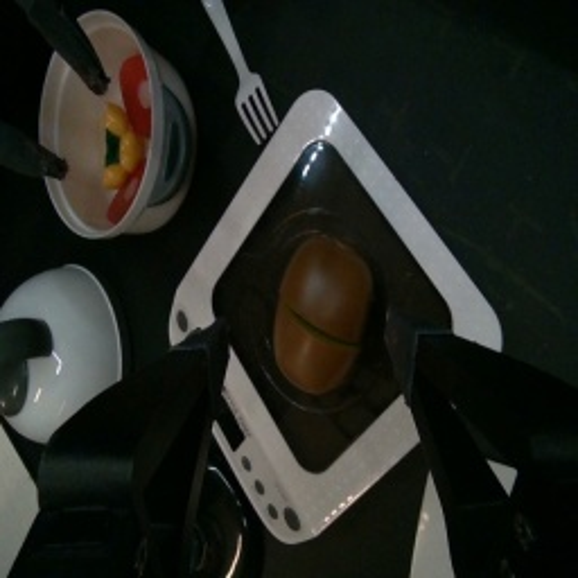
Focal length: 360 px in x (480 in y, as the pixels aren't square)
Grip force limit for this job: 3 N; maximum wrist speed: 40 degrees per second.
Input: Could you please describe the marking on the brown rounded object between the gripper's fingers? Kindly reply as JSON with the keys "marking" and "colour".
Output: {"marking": "a thin line running across it", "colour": "dark green"}
Input: If I'm looking through this camera, how far away is the surface at (260, 393) (inches)? No need to be exact.
Output: about 11 inches
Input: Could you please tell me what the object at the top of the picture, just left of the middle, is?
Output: A white fork
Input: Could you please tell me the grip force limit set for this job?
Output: 3 N
Input: Next: the surface at (48, 114) or the point at (382, 215), which is closer to the camera?
Output: the point at (382, 215)
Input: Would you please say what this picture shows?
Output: A gripper's dark fingers reach towards a brown rounded object on a white-framed device with a dark diamond-shaped centre, with a fork, a pale container of colourful items and a shiny white rounded object nearby on a dark surface.
